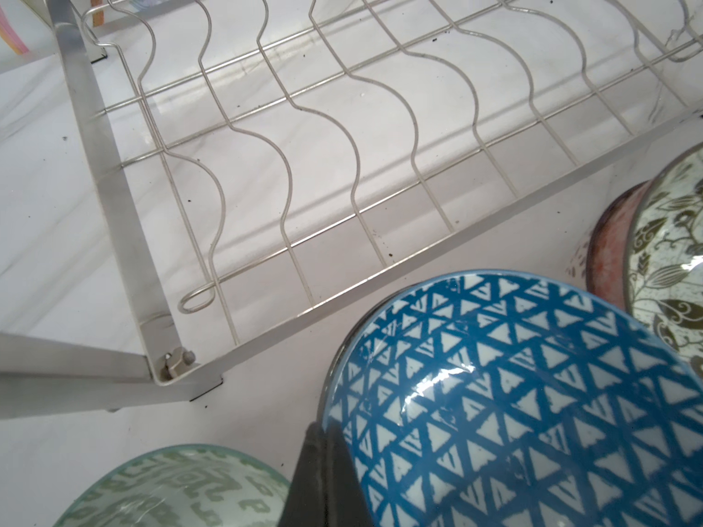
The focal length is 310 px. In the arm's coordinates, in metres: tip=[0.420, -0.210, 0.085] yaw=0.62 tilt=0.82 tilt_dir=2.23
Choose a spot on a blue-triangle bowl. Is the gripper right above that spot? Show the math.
Blue-triangle bowl: at (532, 403)
Spot straight below the gripper: (328, 419)
Offset right in the picture ≈ 0.080 m
Offset up in the picture ≈ 0.009 m
Picture right, in the arm's axes = (cos(yaw), sin(yaw)) = (cos(0.62), sin(0.62)) = (0.814, 0.581)
Picture up, in the arm's axes = (-sin(yaw), cos(yaw)) = (-0.581, 0.814)
Move = offset right × picture right + offset up × picture up = 0.080 × (0.814, 0.581) + 0.009 × (-0.581, 0.814) = (0.060, 0.054) m
Target = tip + move = (0.420, -0.210) + (0.060, 0.054) = (0.480, -0.156) m
Length of the move = √(0.060² + 0.054²) = 0.081 m
Lined up (within 0.02 m)? 0.081 ≥ 0.02, so no
